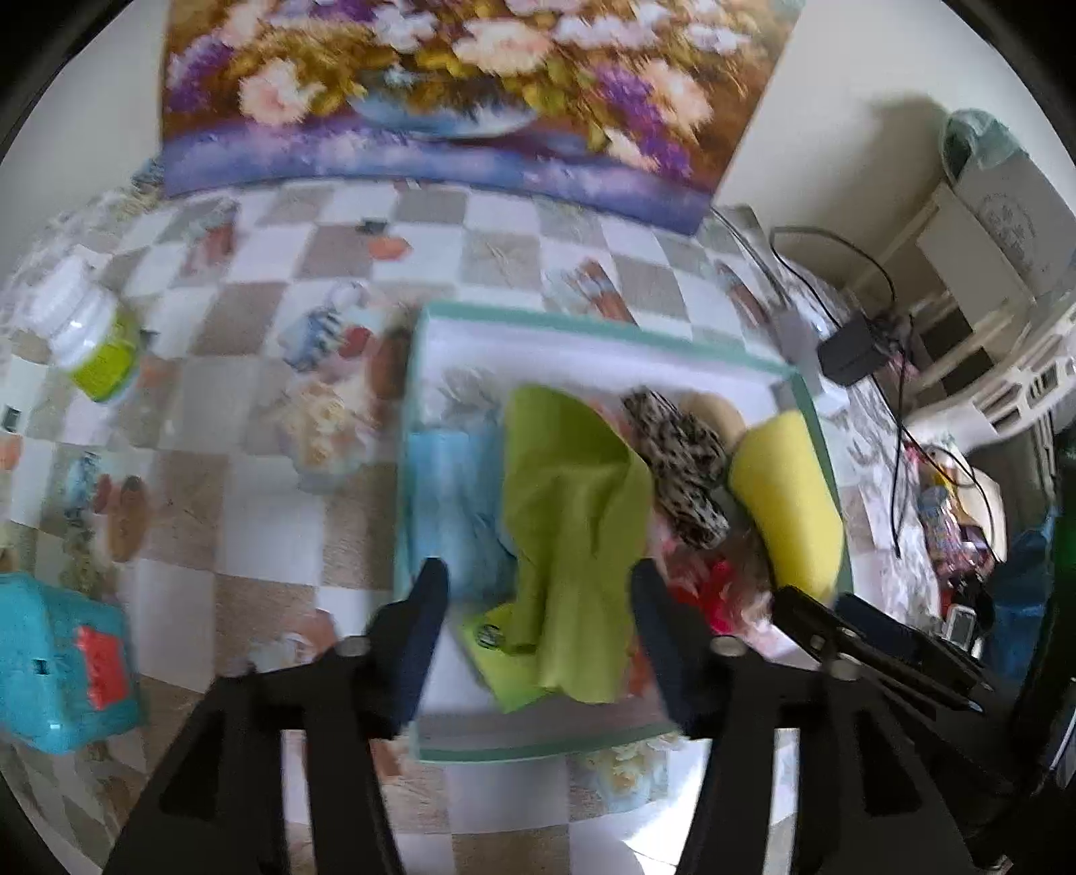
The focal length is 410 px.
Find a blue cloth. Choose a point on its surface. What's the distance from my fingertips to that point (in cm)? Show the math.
Where the fingertips would meet: at (535, 570), depth: about 13.1 cm
Blue cloth: at (454, 469), depth: about 18.6 cm
Ahead = object depth - fingertip depth = 18.6 - 13.1 = 5.5 cm
Right of the fingertips: about -3.7 cm
Down from the fingertips: about -3.2 cm
Straight-line distance = sqrt(ahead^2 + right^2 + down^2) = sqrt(5.5^2 + (-3.7)^2 + (-3.2)^2) = 7.4 cm
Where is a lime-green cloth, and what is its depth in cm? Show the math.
Location: (577, 499)
Edges: (515, 542), (645, 546)
Size in the image = sqrt((645 - 515)^2 + (546 - 542)^2) = 130 px
True size: about 5.3 cm
Depth = focal length * true size / size in the image = 410 * 5.3 / 130 = 16.7 cm
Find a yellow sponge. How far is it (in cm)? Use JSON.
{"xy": [775, 475], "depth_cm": 17.3}
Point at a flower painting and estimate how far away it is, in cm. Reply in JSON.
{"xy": [633, 141], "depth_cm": 28.9}
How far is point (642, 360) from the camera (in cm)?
27.4
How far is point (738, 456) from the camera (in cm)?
18.0
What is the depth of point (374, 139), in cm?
26.4
